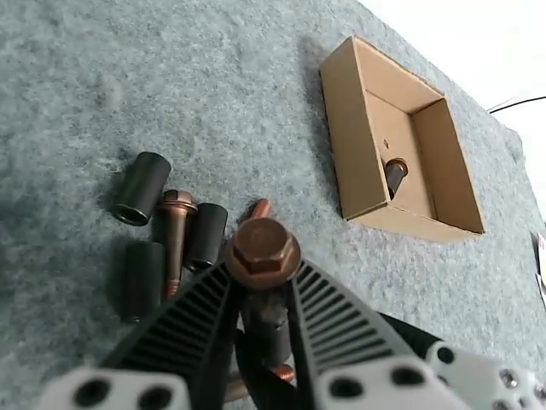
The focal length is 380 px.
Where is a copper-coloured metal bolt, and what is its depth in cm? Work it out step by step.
Location: (264, 254)
Endpoints: (237, 230), (287, 280)
Size in the image = √((287 - 237)² + (280 - 230)²) = 71 px
True size ≈ 1.9 cm
Depth = focal length × true size / size in the image = 380 × 1.9 / 71 = 10.2 cm
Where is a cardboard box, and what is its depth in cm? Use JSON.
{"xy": [386, 114], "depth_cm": 38.1}
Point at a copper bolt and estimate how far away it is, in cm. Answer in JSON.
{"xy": [177, 204], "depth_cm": 18.7}
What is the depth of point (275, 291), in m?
0.106
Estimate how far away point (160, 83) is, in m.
0.223
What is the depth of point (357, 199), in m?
0.275
